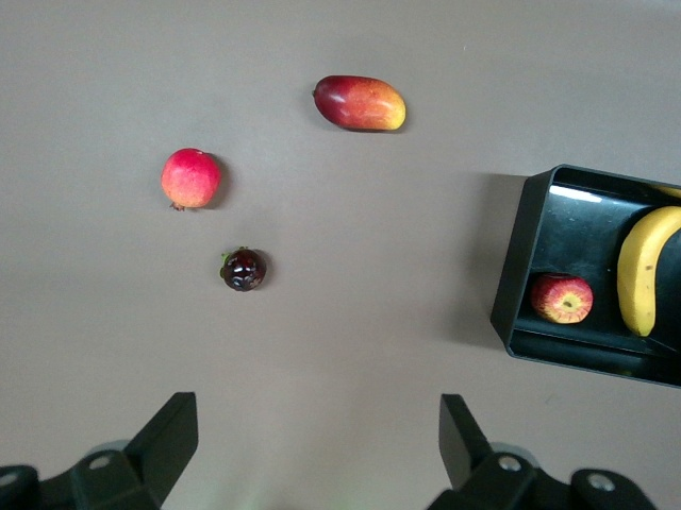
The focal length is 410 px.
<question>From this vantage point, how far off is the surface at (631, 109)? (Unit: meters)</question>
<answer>The depth is 0.555 m.</answer>
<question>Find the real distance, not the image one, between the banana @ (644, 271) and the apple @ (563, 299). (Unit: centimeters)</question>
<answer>It comes to 12.3 cm.</answer>
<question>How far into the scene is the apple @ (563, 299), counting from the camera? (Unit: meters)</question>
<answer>Approximately 0.537 m.</answer>
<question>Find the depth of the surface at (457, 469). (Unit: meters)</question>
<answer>The camera is 0.127 m from the surface at (457, 469).</answer>
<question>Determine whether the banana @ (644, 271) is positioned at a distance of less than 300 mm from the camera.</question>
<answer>No</answer>
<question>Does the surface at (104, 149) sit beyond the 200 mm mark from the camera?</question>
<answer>Yes</answer>
